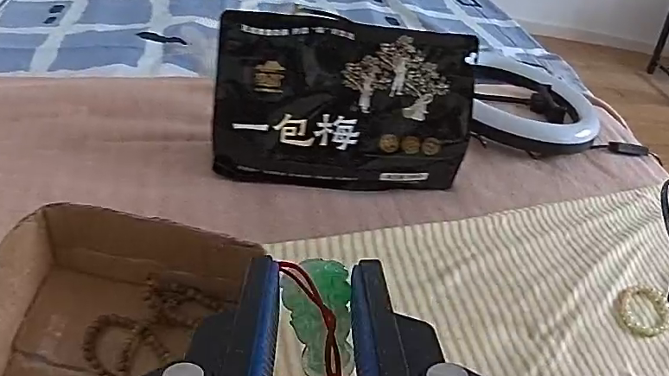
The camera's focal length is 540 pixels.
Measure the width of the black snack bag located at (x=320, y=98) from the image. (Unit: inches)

about 5.9 inches

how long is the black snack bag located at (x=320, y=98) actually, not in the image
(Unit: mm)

about 232 millimetres

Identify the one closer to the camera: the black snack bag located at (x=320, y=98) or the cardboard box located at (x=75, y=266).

the cardboard box

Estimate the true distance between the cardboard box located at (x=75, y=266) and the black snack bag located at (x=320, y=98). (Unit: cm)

about 24.9 centimetres

